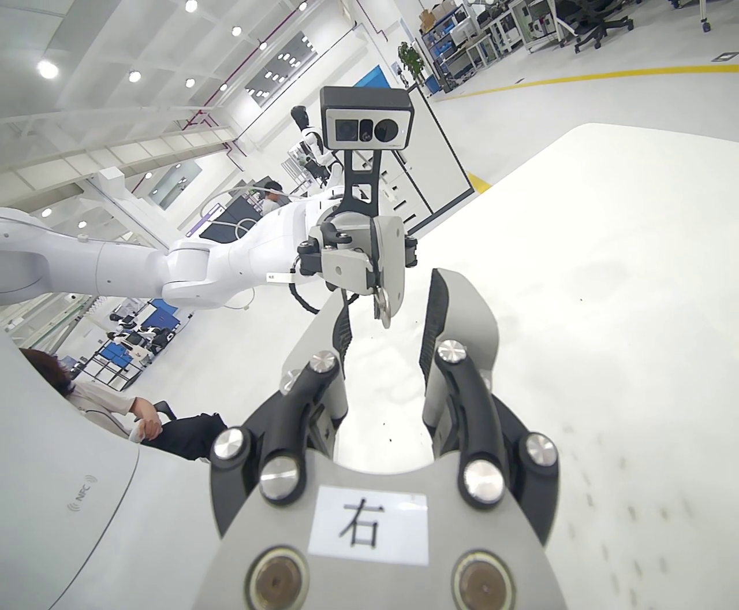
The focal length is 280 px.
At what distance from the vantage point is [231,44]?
16.484ft

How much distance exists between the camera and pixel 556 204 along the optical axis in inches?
15.82

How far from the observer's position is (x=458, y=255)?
485mm

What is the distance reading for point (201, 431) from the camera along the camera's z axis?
1066 millimetres

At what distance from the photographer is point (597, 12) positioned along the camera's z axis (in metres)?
2.726

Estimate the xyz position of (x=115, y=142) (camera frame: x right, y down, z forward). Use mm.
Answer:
(-4901, -2748, 4801)

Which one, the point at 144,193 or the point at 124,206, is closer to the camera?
the point at 124,206

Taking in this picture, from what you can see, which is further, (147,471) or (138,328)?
(138,328)

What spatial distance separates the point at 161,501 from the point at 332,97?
18.29 inches

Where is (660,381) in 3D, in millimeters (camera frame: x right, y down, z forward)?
(218, 72, 190)

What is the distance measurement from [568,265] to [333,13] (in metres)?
7.576

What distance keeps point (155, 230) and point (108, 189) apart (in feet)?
3.102

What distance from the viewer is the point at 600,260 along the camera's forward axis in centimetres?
29.5

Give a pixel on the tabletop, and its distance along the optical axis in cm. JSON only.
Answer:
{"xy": [605, 260], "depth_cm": 29.0}

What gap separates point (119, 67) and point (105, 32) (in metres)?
0.754

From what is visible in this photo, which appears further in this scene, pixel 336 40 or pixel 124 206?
pixel 336 40

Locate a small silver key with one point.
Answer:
(380, 306)

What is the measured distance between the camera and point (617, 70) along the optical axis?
6.993 feet

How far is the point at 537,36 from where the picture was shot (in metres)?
4.094
